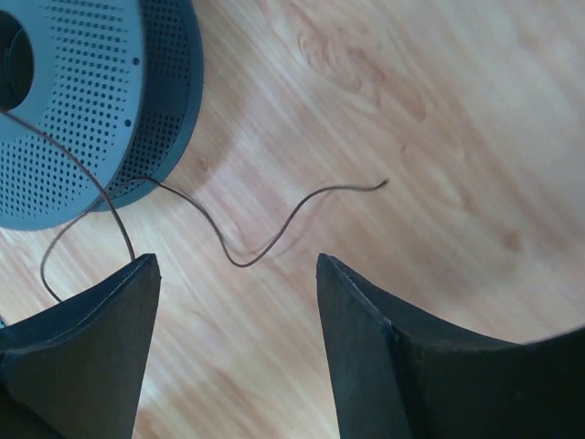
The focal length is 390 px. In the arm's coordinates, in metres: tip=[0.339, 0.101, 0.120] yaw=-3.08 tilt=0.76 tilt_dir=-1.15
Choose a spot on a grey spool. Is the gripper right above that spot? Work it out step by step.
Grey spool: pixel (172, 34)
Going straight down, the gripper lands at: (283, 217)
Error right in the picture: about -0.071 m
Error up in the picture: about 0.115 m
Picture right, in the arm's axes = (cos(yaw), sin(yaw)) = (cos(-3.08), sin(-3.08)) = (-0.998, -0.062)
Picture up, in the arm's axes = (-sin(yaw), cos(yaw)) = (0.062, -0.998)
Move = error right * picture right + error up * picture up = -0.071 * (-0.998, -0.062) + 0.115 * (0.062, -0.998) = (0.078, -0.110) m
Target = tip + move = (0.339, 0.101) + (0.078, -0.110) = (0.417, -0.009) m
Length of the move = sqrt(0.078^2 + (-0.110)^2) = 0.135 m
Lined up (within 0.02 m)? 0.135 >= 0.02, so no
